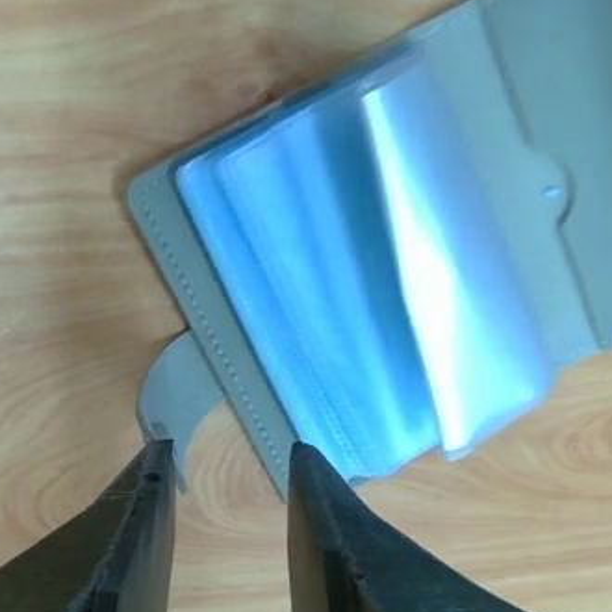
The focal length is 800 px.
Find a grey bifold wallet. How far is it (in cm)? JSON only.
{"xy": [492, 203], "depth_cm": 20.9}
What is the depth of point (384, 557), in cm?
9.2
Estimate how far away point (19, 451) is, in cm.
20.9
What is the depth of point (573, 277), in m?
0.218
